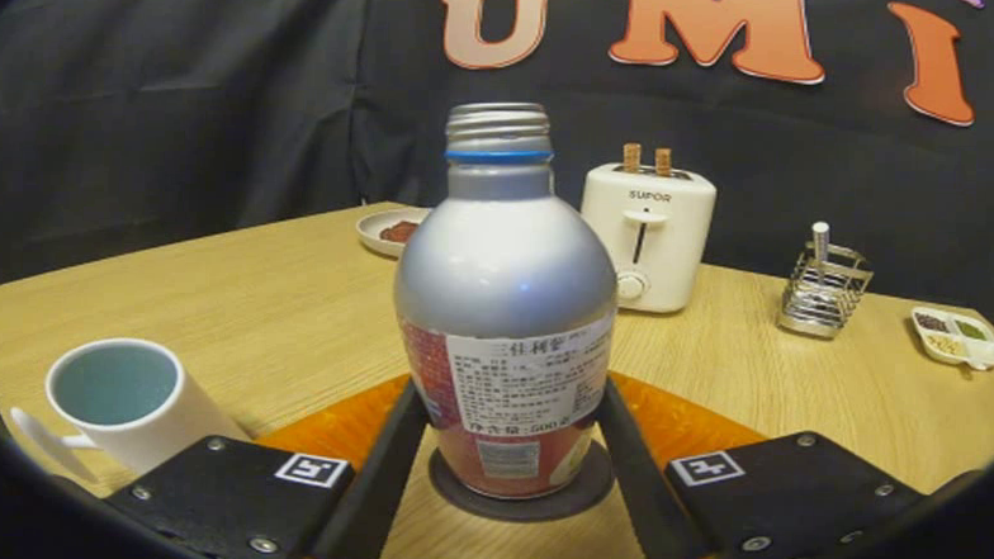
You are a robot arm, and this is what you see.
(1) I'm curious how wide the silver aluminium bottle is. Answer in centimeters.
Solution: 5.9cm.
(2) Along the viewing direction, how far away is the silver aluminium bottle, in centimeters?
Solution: 9.6cm.
